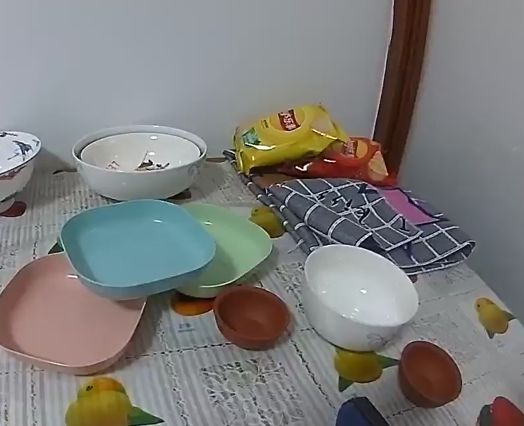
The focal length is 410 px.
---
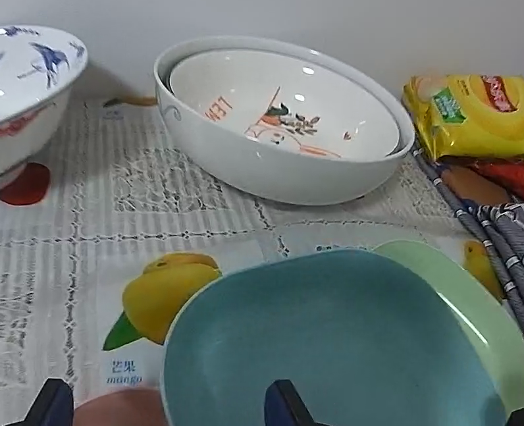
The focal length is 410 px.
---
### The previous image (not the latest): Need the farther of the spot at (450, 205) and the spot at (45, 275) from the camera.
spot at (450, 205)

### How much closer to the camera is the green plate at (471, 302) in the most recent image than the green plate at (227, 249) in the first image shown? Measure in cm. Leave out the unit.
24.4

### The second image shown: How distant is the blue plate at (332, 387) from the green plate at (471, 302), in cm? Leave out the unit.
13.9

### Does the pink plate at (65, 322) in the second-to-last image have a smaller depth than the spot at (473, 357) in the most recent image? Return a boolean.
False

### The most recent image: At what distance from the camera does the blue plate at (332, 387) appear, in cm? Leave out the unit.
16.4

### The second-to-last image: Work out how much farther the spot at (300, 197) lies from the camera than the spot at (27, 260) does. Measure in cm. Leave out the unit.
13.0

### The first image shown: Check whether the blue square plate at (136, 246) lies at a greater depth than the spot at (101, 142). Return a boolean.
False

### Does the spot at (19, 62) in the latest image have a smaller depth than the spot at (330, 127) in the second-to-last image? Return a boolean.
True

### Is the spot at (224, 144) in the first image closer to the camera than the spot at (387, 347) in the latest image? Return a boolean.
False

